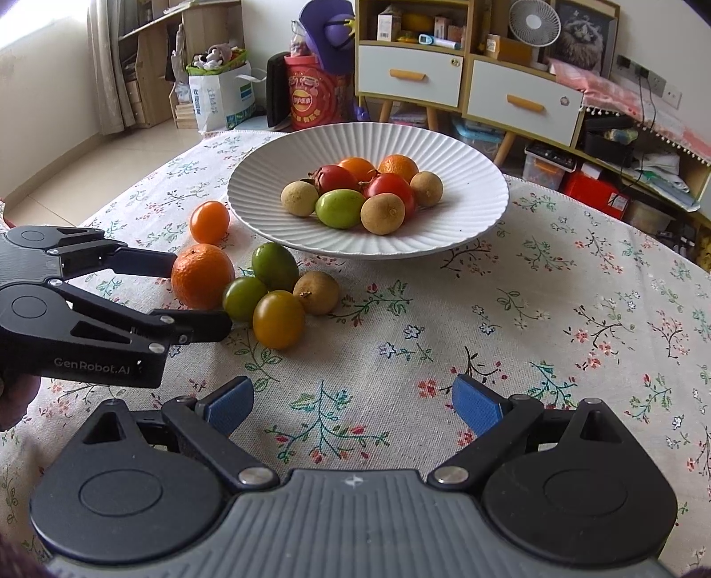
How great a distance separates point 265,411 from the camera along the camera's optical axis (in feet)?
0.489

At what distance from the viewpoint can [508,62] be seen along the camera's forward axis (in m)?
0.701

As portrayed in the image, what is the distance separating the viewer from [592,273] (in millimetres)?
216

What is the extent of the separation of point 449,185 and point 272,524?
0.839ft

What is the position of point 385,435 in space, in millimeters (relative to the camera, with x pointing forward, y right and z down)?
(141, 15, 60)

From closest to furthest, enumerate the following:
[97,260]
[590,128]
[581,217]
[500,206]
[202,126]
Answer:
1. [97,260]
2. [500,206]
3. [581,217]
4. [590,128]
5. [202,126]

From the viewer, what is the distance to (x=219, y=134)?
0.416 m

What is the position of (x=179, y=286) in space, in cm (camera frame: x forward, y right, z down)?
(17.5, -10.2, -0.9)

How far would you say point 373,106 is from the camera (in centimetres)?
106.4

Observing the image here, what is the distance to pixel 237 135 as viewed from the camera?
39.9 centimetres

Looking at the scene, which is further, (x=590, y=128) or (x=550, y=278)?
(x=590, y=128)

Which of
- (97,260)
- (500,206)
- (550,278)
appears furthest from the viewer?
(550,278)

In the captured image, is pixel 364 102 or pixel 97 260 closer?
pixel 97 260

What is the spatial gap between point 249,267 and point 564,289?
22.5cm

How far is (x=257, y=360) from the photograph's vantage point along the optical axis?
0.555 feet

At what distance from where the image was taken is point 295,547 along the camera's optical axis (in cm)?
3.7

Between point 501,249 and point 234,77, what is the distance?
4.834ft

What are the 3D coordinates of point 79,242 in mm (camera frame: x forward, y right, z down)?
(152, -170, -37)

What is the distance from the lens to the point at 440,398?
0.502 feet

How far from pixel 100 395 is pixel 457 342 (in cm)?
21.1

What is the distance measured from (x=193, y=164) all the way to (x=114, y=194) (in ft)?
3.386

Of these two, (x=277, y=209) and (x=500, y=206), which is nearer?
(x=500, y=206)

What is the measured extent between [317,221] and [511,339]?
146 millimetres
